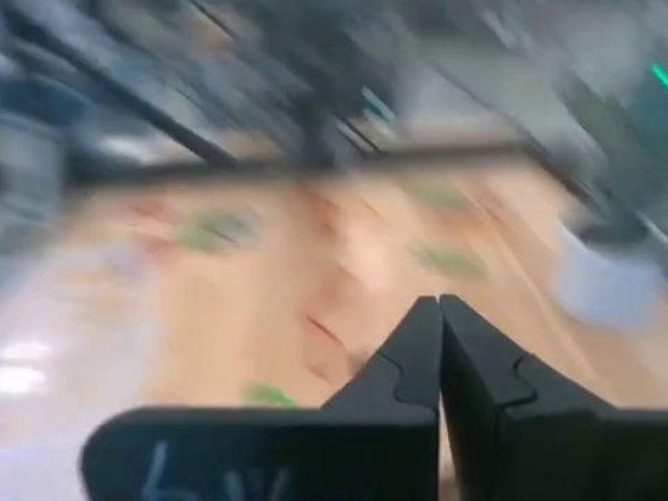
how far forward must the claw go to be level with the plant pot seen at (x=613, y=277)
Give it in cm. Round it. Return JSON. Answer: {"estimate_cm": 27}
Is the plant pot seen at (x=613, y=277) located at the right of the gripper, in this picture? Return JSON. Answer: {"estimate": true}
